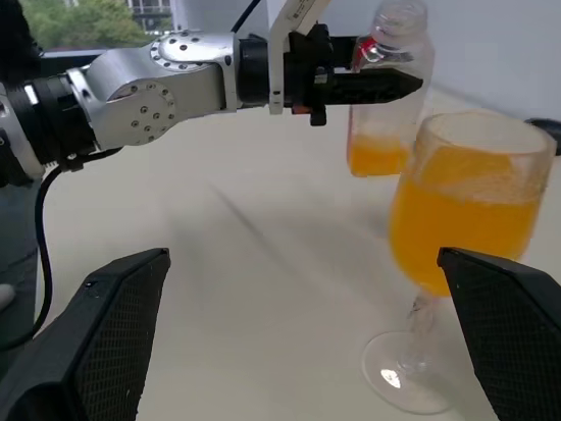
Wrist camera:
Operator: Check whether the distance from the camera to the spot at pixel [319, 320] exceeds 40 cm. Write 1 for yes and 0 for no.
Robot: 0
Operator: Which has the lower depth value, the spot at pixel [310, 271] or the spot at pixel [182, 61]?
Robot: spot at pixel [182, 61]
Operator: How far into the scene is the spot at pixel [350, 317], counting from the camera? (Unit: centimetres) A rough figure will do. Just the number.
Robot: 31
